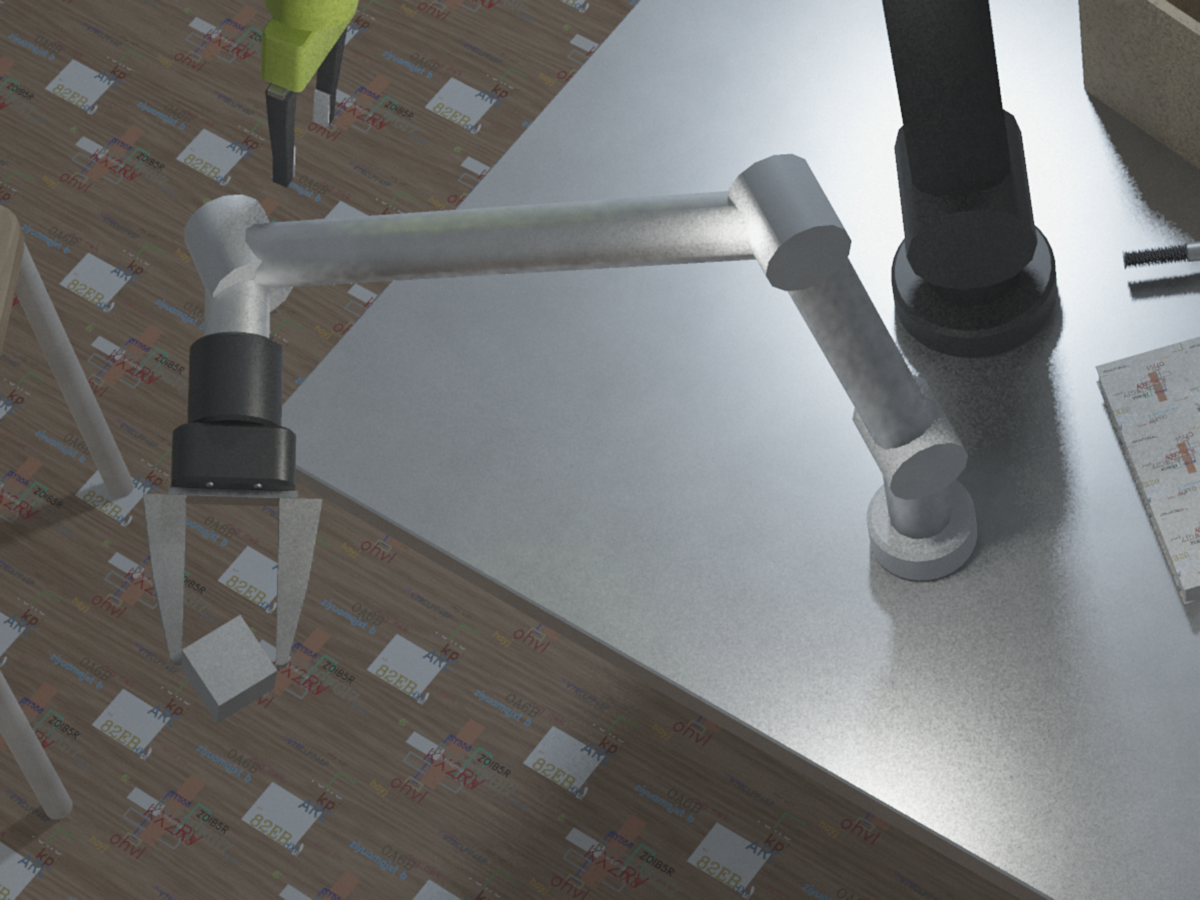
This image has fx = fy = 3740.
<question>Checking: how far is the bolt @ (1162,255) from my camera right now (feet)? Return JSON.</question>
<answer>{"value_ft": 9.6}</answer>
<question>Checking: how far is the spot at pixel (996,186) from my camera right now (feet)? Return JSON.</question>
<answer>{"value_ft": 9.2}</answer>
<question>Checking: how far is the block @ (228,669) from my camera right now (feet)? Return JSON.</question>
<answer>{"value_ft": 8.6}</answer>
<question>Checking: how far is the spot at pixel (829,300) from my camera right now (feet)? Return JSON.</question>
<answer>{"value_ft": 8.3}</answer>
